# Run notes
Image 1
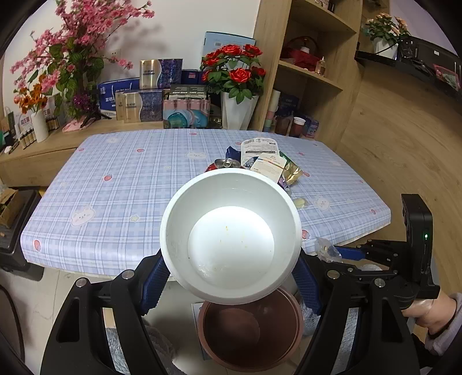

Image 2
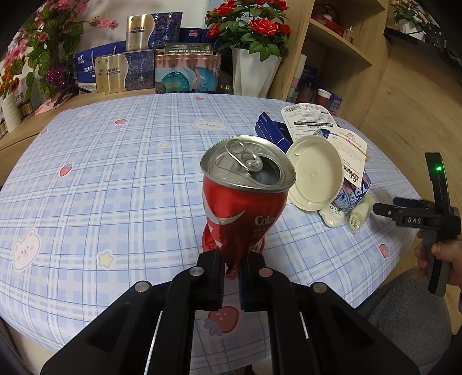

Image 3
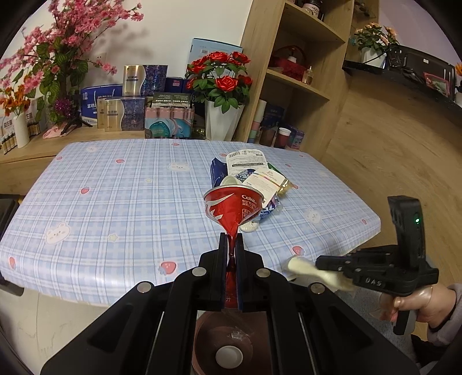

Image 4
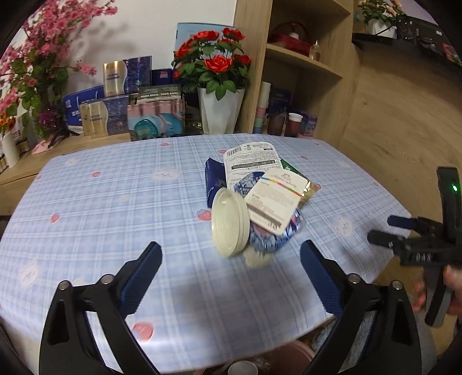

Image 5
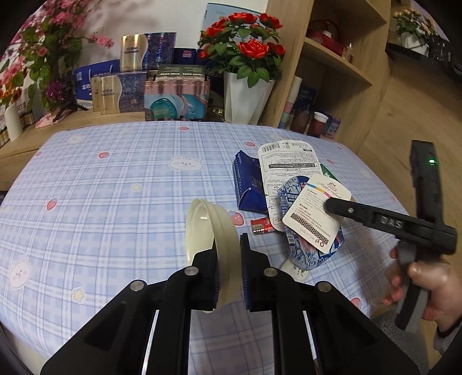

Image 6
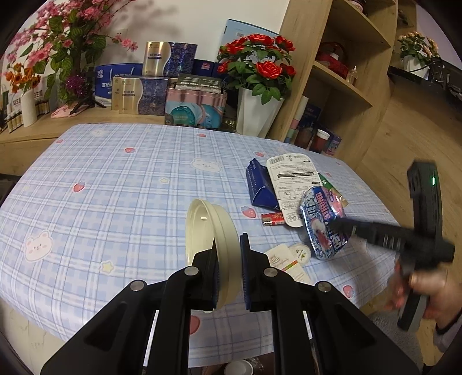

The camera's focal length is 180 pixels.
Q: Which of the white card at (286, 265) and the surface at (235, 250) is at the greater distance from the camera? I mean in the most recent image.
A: The white card at (286, 265).
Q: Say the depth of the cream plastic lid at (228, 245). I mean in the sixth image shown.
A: 10 cm.
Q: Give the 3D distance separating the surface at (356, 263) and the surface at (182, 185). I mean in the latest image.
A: 38 cm.
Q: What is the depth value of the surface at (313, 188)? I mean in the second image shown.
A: 19 cm.
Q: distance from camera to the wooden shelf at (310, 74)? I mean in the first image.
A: 62 cm.
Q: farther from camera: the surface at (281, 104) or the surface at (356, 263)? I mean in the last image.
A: The surface at (281, 104).
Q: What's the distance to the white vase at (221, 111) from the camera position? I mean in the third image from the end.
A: 58 cm.
